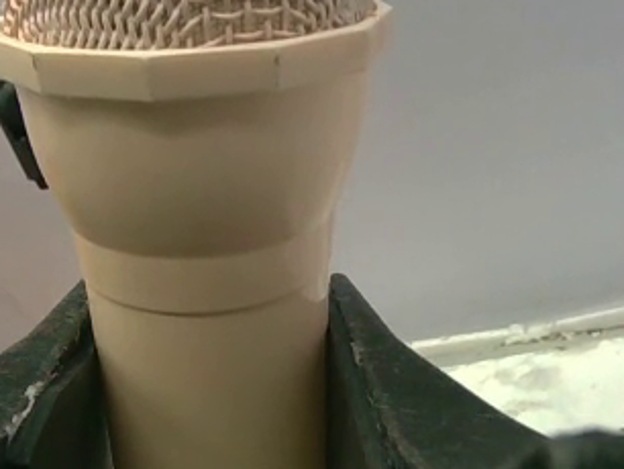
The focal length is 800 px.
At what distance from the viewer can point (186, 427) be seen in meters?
0.110

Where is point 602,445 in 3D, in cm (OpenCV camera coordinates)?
(1.2, 0.9, 3.5)

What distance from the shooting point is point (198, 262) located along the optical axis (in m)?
0.097

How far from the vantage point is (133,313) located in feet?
0.336

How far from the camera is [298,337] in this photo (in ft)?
0.360

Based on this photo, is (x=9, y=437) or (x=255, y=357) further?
(x=255, y=357)

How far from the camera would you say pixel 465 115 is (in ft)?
1.634

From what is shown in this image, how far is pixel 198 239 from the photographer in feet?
0.309

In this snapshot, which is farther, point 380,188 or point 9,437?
point 380,188

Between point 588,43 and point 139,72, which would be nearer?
point 139,72

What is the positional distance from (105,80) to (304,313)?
0.143 feet

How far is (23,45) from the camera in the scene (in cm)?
8.4

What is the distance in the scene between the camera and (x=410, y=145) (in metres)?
0.519

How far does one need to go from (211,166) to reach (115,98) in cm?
1.3

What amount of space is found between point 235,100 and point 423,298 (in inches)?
20.22

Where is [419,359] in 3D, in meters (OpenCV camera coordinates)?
(0.013, 0.016, 0.102)

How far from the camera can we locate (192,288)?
0.099m

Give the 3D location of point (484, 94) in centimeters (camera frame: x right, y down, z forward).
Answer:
(10.4, -8.5, 48.8)

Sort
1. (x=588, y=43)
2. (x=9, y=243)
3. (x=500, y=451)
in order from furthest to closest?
(x=9, y=243) > (x=588, y=43) > (x=500, y=451)

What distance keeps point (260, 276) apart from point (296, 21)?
0.106 feet

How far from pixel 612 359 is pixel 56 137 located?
423 mm

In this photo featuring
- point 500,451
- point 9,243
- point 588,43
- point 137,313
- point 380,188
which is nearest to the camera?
point 500,451
